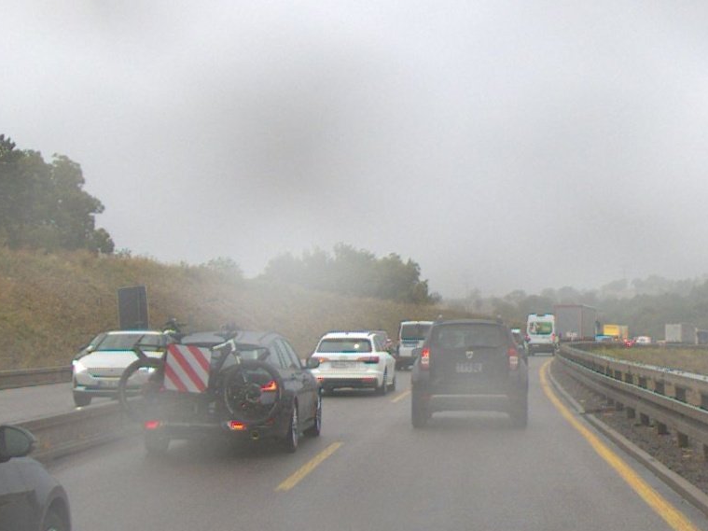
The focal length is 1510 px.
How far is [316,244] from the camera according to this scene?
17.1 metres

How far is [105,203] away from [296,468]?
11.2 ft

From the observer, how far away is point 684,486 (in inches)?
534

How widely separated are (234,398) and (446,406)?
20.6ft

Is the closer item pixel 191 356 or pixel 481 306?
pixel 191 356

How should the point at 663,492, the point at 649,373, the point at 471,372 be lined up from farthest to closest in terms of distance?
the point at 471,372 > the point at 649,373 > the point at 663,492

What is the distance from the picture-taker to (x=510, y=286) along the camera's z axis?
22.3 meters

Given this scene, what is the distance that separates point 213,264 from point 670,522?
6.91 m

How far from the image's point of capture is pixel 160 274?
1677cm

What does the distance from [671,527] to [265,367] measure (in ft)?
21.5

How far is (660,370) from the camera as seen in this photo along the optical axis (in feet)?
63.4

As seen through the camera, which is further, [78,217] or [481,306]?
[481,306]

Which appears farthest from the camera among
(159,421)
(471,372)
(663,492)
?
(471,372)

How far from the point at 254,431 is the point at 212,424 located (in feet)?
2.03

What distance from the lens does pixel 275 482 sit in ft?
54.8

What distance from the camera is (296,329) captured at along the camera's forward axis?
55.6 feet

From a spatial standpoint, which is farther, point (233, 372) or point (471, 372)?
point (471, 372)

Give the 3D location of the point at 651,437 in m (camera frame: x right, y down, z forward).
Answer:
(3.83, 2.10, 19.12)

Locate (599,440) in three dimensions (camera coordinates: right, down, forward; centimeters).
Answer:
(322, 219, 1951)

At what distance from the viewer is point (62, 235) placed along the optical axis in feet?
54.6

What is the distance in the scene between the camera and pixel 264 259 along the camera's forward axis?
666 inches

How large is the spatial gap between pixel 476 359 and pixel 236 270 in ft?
20.6

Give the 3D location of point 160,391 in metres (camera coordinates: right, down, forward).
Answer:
(-2.10, 1.33, 16.73)
